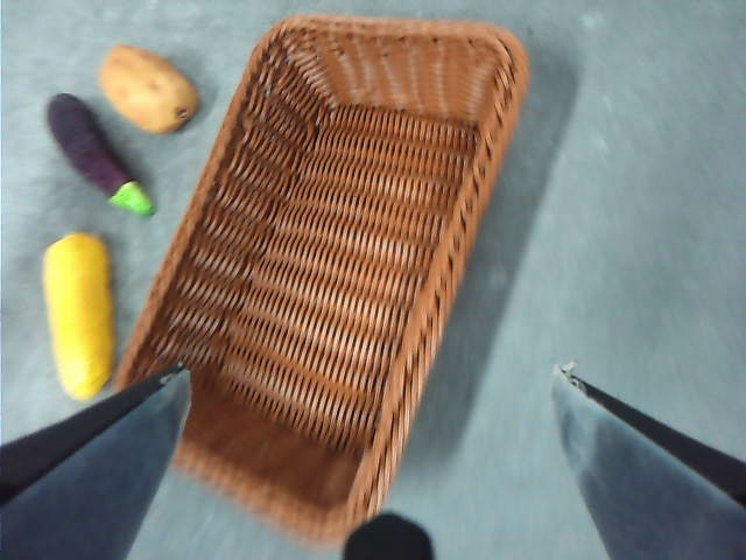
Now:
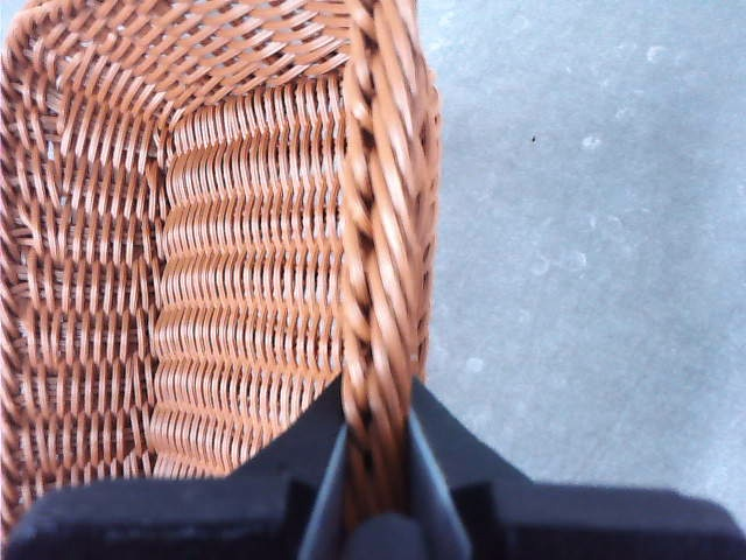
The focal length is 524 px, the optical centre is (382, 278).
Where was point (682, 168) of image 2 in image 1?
[700, 31]
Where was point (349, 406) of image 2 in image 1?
moved
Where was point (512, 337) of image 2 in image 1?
[533, 247]
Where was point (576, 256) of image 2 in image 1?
[593, 147]
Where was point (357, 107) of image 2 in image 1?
moved
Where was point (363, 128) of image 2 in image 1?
moved
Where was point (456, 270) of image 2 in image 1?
hidden
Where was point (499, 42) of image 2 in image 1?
out of view
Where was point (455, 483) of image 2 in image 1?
on the gripper
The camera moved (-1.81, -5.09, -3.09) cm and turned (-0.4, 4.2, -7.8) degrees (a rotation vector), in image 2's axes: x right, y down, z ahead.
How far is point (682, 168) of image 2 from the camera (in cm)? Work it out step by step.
Match in image 1: (700, 31)
Lens distortion: small
Corrected for the turn = (700, 31) rotated by (0.4, -4.2, 7.8) degrees = (680, 78)
Parallax in y = 78 - 168 = -90 px
Pixels from centre = 78 - 278 = -200 px
Depth = (focal length * move down - pixels from centre * move ahead) / parallax = (524 * (-5.09) - (-200) * (-3.09)) / (-90) = (-2667.16 - 618) / (-90) = -3285.16 / (-90) = 36.5 cm
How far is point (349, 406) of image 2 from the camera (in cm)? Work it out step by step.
Match in image 1: it moved, so can't triangulate
Depth: about 9.5 cm
